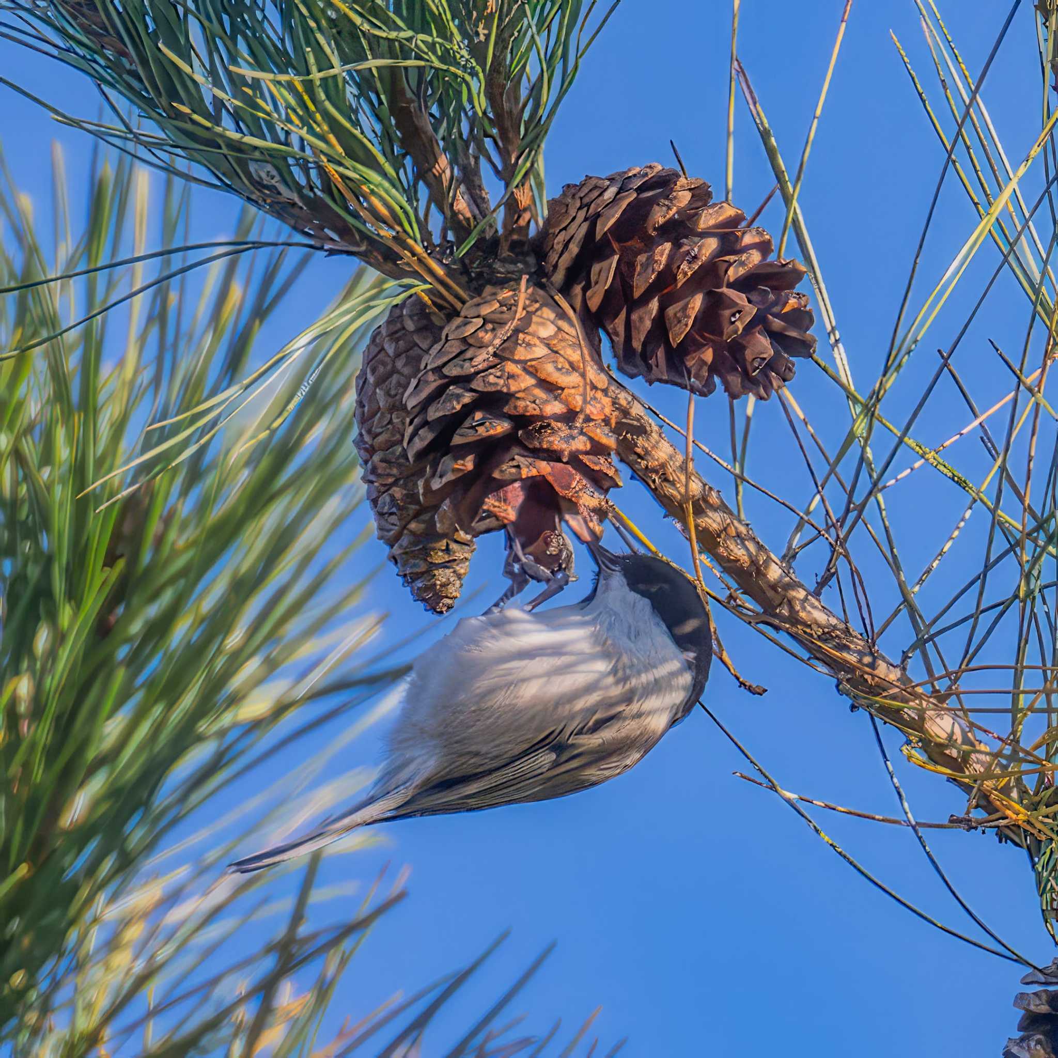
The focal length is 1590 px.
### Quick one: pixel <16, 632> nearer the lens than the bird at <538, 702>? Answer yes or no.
No

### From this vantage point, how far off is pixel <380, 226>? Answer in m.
The camera is 0.344 m from pixel <380, 226>.

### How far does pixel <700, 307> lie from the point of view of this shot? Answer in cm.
The camera is 35.3 cm from pixel <700, 307>.

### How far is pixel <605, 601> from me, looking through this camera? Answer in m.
It's roughly 0.348 m from the lens.

